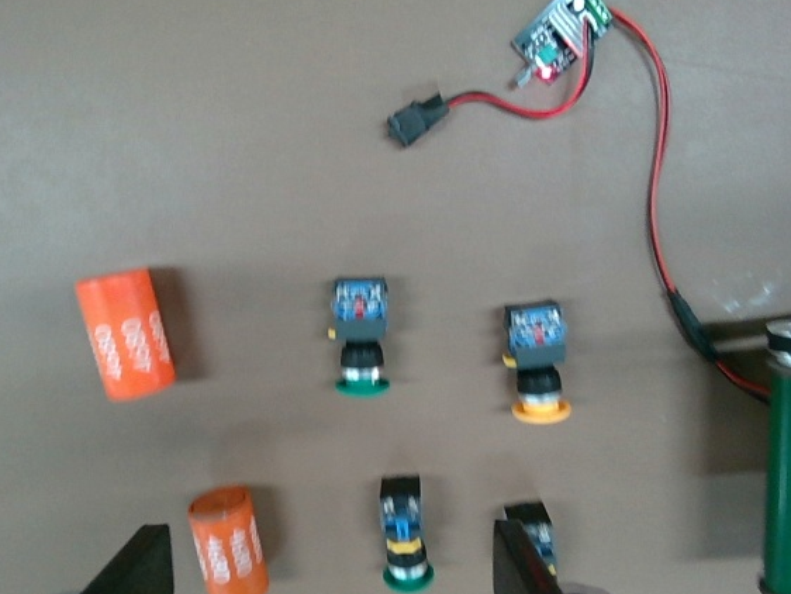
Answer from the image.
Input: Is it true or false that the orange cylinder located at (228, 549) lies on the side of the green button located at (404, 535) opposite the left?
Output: False.
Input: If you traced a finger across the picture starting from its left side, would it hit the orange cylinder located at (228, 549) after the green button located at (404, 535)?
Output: No.
